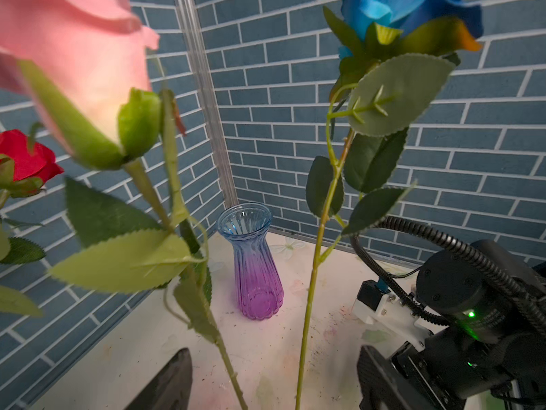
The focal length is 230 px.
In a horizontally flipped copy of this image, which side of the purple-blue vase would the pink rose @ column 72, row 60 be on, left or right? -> Right.
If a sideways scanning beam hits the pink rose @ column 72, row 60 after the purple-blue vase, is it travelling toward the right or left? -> Left.
